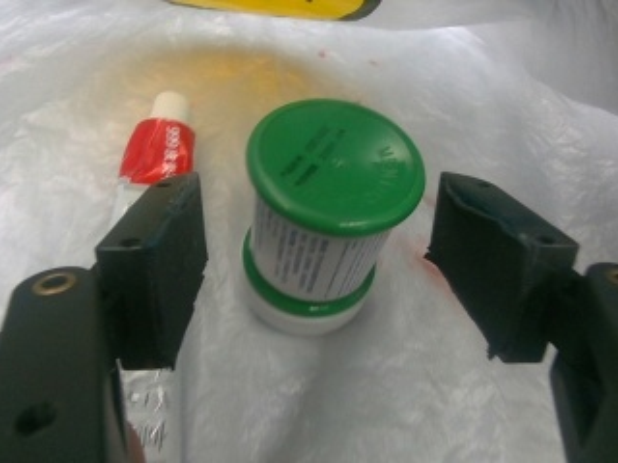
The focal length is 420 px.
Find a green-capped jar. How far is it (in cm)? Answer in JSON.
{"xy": [327, 205], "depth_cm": 8.4}
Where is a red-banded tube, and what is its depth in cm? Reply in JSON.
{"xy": [157, 157], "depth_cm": 13.3}
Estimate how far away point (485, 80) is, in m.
0.218
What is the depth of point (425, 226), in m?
0.153
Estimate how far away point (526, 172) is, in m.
0.179
